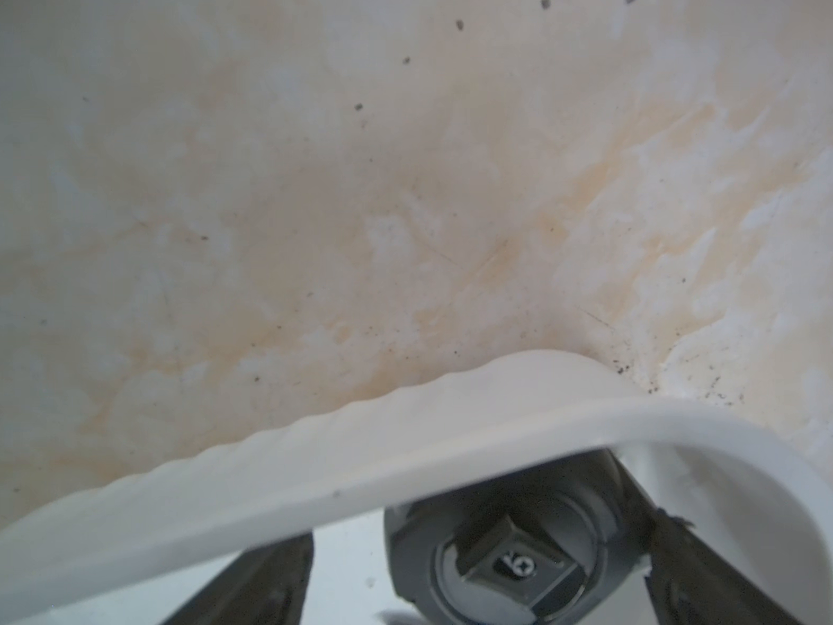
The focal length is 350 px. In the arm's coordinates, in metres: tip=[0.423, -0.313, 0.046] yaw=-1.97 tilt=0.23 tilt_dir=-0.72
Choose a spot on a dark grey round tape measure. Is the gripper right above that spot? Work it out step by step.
Dark grey round tape measure: at (517, 546)
Going straight down, the gripper lands at: (466, 528)
Offset right in the image: about 0.011 m
Offset up in the image: about 0.006 m (as if seen from straight overhead; perspective puts the point's pixel below the landing spot)
Image right, in the arm's axes = (cos(yaw), sin(yaw)) = (cos(-1.97), sin(-1.97)) = (-0.389, -0.921)
Image up, in the arm's axes = (-sin(yaw), cos(yaw)) = (0.921, -0.389)
Move = offset right * image right + offset up * image up = 0.011 * (-0.389, -0.921) + 0.006 * (0.921, -0.389) = (0.001, -0.012) m
Goal = tip + move = (0.423, -0.313) + (0.001, -0.012) = (0.424, -0.325) m
Length of the move = sqrt(0.001^2 + (-0.012)^2) = 0.012 m
Lined up (within 0.02 m)? 0.012 < 0.02, so yes
